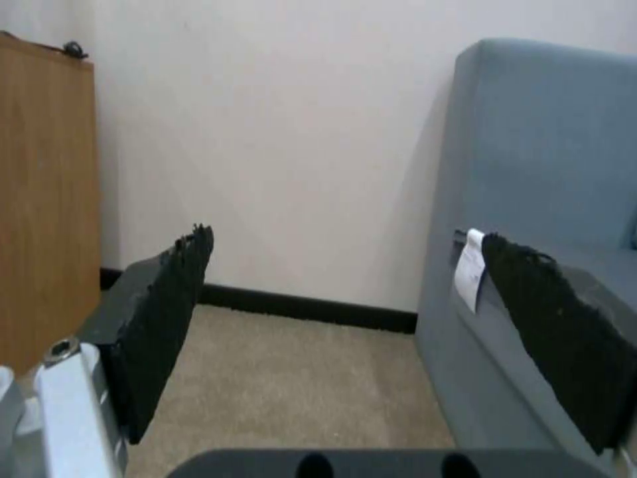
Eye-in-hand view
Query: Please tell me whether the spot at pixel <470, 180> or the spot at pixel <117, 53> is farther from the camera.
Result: The spot at pixel <117, 53>
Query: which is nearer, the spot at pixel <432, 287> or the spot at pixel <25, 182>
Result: The spot at pixel <25, 182>
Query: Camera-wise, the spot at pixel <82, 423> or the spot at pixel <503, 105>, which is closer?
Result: The spot at pixel <82, 423>
